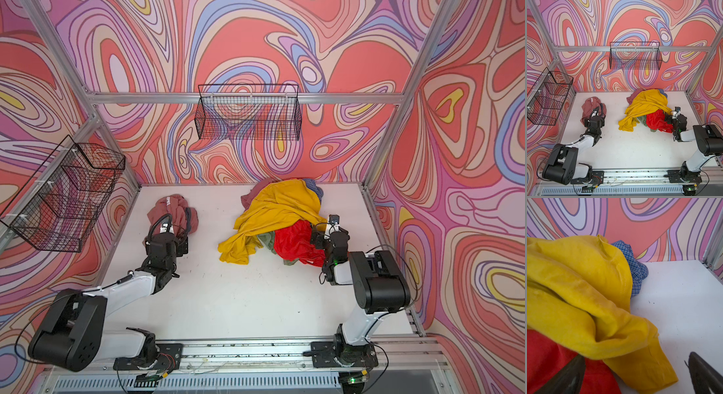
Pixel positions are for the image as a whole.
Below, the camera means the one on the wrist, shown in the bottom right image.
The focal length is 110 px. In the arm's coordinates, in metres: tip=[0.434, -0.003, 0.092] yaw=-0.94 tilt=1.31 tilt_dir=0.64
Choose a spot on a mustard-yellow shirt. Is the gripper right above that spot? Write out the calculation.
Mustard-yellow shirt: pixel (560, 282)
Going straight down, the gripper lands at: (635, 379)
Offset right in the picture ≈ -0.064 m
Offset up in the picture ≈ 0.042 m
Picture right, in the arm's axes = (cos(yaw), sin(yaw)) = (cos(-0.94), sin(-0.94)) = (0.590, -0.808)
Picture up, in the arm's axes = (-sin(yaw), cos(yaw)) = (0.808, 0.590)
Move = offset right * picture right + offset up * picture up = -0.064 * (0.590, -0.808) + 0.042 * (0.808, 0.590) = (-0.004, 0.076) m
Target = tip + move = (0.434, -0.003) + (-0.004, 0.076) = (0.430, 0.073) m
Distance to move = sqrt((-0.004)^2 + 0.076^2) = 0.076 m
Lined up (within 0.02 m)? 0.076 >= 0.02, so no
